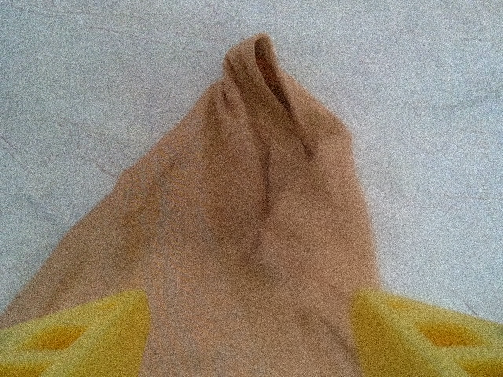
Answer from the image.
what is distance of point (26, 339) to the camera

It's roughly 6.2cm from the lens.

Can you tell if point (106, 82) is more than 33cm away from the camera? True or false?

false

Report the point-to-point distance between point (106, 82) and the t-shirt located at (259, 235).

roughly 9.5cm

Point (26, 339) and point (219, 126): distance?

It comes to 10.0cm.

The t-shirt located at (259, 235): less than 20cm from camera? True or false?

true

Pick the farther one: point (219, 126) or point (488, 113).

Point (488, 113), by depth.

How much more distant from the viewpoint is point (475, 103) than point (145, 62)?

Estimated 2.9cm.

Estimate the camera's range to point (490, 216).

Maybe 16.3cm.

